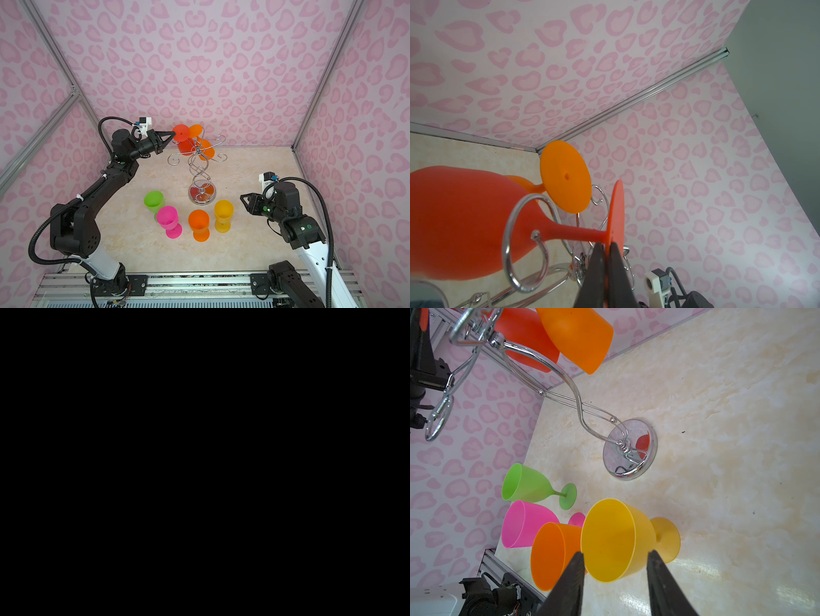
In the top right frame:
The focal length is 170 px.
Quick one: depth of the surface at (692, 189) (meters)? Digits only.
0.776
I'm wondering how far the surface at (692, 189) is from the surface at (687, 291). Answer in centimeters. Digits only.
39.6
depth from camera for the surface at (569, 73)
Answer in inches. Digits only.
18.9
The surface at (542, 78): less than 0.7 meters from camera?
Yes
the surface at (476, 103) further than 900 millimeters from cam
No
